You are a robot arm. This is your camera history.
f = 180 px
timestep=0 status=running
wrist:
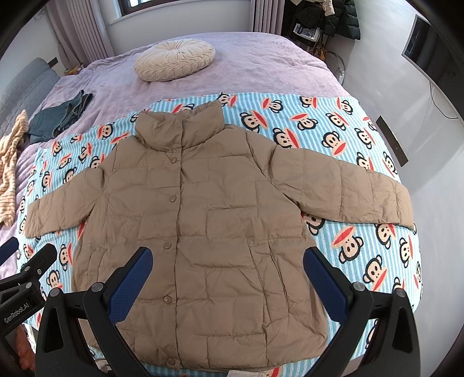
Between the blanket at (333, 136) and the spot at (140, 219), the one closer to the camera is the spot at (140, 219).
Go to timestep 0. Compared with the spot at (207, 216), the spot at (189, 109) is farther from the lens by 10 cm.
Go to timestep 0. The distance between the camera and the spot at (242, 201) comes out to 35 cm.
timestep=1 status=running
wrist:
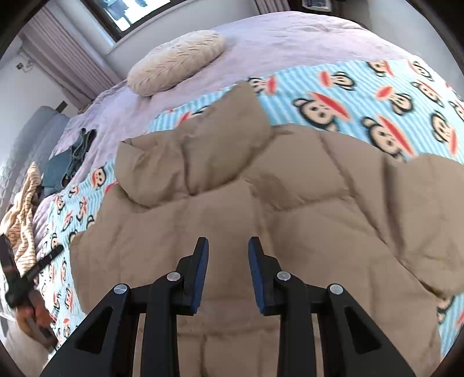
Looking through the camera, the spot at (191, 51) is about 35 cm away.
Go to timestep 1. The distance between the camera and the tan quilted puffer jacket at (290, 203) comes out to 15 cm.
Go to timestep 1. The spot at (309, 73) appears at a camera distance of 24 cm.
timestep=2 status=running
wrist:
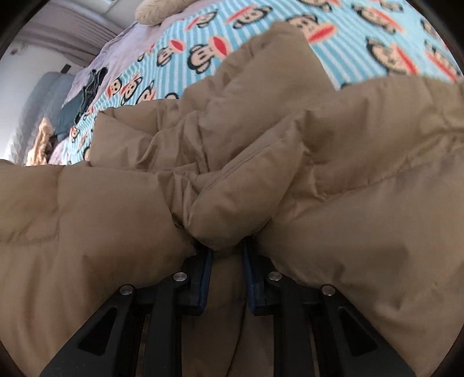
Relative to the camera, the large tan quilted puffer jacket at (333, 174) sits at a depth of 9 cm.
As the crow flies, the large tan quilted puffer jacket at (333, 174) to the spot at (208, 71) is 20 cm.
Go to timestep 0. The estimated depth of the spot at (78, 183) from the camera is 38 cm.
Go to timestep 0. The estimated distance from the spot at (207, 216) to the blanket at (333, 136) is 42 cm.
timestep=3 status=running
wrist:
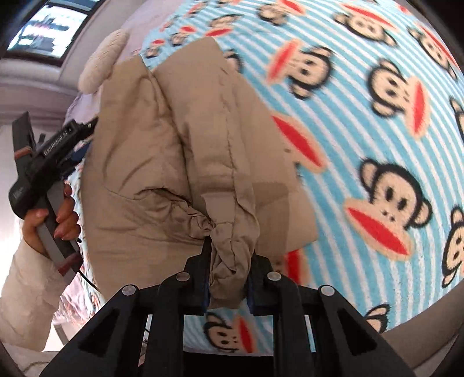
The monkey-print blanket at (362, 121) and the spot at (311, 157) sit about 7 cm from each other.
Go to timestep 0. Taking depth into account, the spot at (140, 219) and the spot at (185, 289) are 17 cm apart.
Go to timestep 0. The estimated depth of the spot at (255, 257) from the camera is 30 cm.
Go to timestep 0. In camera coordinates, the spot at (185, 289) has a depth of 27 cm.
